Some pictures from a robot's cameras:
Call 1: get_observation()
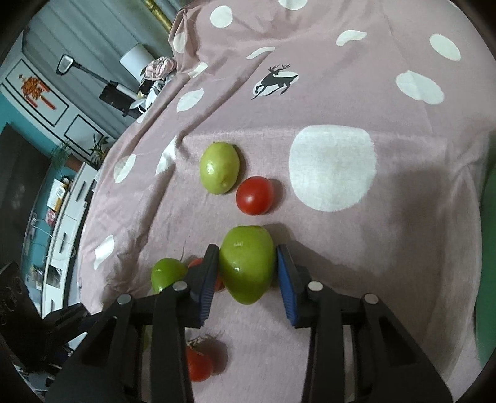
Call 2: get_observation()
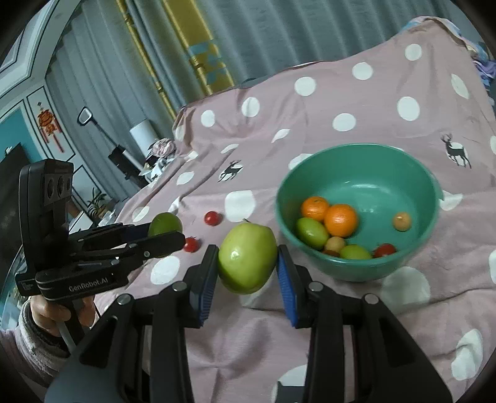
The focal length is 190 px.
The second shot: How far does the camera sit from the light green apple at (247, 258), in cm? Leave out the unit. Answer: 9.7
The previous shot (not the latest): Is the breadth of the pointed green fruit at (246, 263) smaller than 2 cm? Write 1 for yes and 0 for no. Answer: 0
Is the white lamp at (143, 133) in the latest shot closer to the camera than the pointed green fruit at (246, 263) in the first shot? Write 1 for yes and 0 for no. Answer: 0
